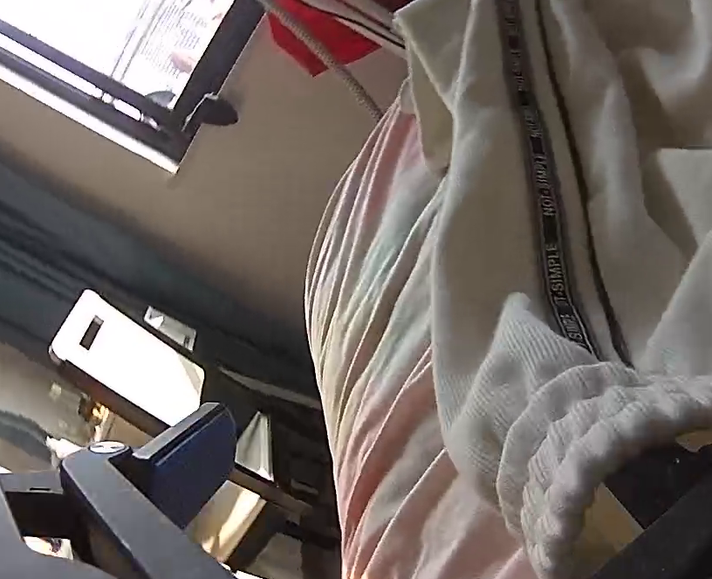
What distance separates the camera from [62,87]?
5.863 feet

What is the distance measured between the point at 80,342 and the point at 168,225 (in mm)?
677

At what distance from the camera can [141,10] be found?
1.747 m

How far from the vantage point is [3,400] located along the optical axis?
1737 mm

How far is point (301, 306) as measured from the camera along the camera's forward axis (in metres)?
2.032

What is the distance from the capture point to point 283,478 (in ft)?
4.862

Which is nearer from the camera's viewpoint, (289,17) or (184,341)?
(289,17)

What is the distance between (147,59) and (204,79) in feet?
0.733

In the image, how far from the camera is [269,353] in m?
2.021

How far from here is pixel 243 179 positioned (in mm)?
1850

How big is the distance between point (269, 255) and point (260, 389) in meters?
0.403

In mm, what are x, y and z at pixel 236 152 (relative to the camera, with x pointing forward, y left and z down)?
(1815, 348, -388)

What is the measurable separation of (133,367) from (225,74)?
2.926 feet

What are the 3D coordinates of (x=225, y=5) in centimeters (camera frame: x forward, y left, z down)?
(174.2, 39.5, -81.8)

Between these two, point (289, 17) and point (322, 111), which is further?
point (322, 111)

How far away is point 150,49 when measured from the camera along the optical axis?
181.1 cm

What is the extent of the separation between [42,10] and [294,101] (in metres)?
0.882

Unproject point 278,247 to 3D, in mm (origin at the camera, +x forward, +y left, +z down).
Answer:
(1944, 233, -124)

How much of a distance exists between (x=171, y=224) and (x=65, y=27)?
2.334 ft

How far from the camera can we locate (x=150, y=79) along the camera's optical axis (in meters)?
1.856
